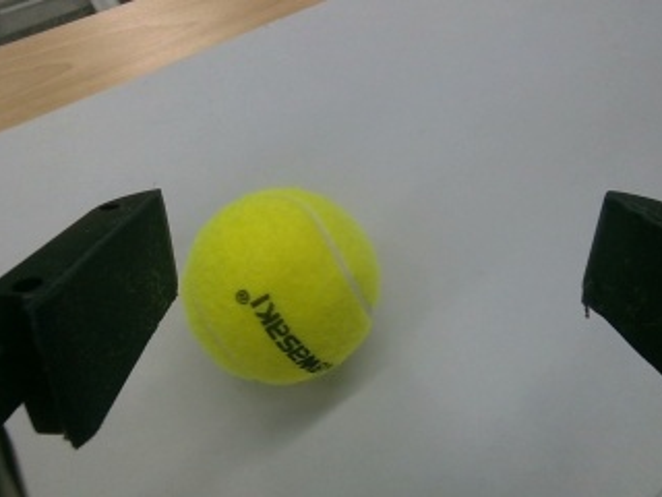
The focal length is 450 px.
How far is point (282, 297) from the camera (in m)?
0.13
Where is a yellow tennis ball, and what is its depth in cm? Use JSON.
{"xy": [280, 284], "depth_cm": 12.6}
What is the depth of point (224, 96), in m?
0.24
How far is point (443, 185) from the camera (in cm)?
21.9
